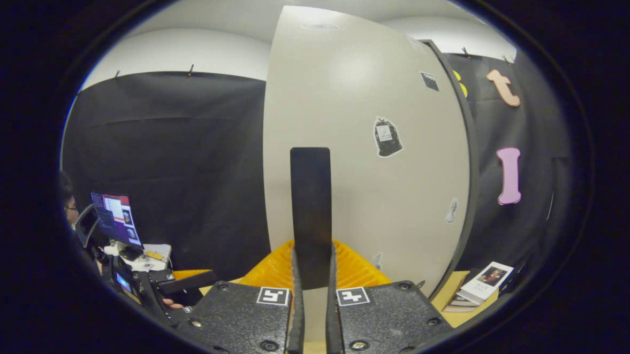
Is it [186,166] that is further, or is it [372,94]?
[186,166]

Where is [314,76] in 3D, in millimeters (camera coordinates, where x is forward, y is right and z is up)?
(163, 0, 130)

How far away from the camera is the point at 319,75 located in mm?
164

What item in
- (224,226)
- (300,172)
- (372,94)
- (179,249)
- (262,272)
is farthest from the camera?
(224,226)

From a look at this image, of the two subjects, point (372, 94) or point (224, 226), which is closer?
point (372, 94)

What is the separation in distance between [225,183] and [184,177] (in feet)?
0.60

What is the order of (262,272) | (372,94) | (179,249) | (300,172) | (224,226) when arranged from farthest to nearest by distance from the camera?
1. (224,226)
2. (179,249)
3. (372,94)
4. (300,172)
5. (262,272)

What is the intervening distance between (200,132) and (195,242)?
0.50 metres

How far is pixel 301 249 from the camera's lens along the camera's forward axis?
12.1cm

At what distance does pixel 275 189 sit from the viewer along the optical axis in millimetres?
155

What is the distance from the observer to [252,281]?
77mm

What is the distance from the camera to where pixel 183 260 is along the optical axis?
45.7 centimetres

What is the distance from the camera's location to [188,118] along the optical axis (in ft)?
1.62

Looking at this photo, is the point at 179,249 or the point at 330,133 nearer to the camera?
the point at 330,133

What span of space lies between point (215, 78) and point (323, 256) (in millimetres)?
854

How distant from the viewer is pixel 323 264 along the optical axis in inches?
4.82

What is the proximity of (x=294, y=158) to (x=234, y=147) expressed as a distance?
65.6 centimetres

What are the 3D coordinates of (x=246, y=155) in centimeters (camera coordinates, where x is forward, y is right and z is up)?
(70.5, -30.1, 10.8)

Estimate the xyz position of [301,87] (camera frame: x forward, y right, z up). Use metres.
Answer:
(0.162, -0.014, 0.109)

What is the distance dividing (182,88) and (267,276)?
2.549ft

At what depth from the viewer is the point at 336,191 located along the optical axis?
15.6cm

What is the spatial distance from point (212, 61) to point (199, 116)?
377 millimetres

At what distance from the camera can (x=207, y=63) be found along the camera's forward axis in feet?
1.73
